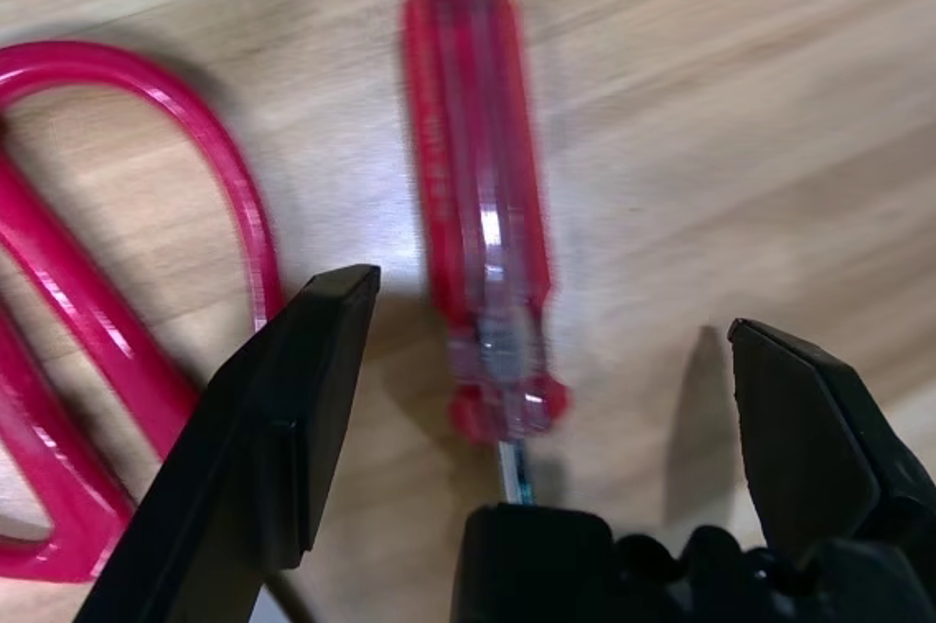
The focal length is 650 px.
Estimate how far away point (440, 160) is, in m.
0.120
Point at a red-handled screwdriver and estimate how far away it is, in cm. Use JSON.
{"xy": [480, 248], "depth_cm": 11.7}
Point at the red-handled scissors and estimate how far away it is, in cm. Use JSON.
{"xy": [99, 315], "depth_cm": 12.1}
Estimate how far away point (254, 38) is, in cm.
13.6
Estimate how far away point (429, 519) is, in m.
0.131
